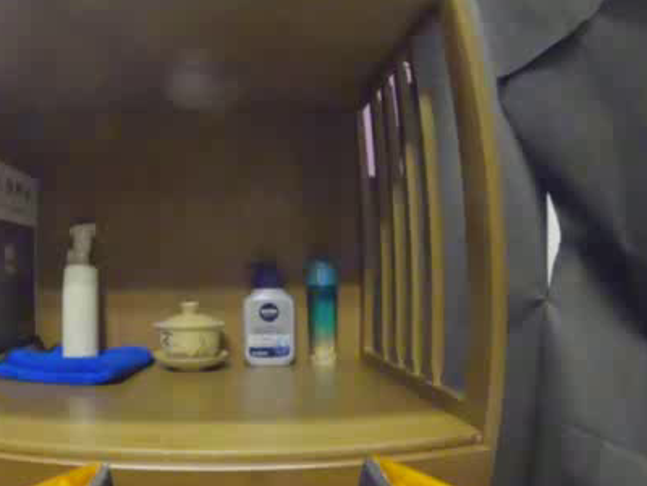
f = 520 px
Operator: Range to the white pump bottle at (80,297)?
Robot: 577mm
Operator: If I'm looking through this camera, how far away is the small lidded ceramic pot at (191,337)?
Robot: 571mm
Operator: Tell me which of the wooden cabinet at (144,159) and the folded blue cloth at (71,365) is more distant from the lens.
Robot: the wooden cabinet
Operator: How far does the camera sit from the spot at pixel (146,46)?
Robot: 443mm
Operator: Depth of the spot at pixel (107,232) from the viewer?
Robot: 643mm
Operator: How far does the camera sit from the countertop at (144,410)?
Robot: 386mm
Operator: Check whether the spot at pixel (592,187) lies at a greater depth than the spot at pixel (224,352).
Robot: yes
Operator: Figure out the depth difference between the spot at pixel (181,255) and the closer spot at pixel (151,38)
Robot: 231mm
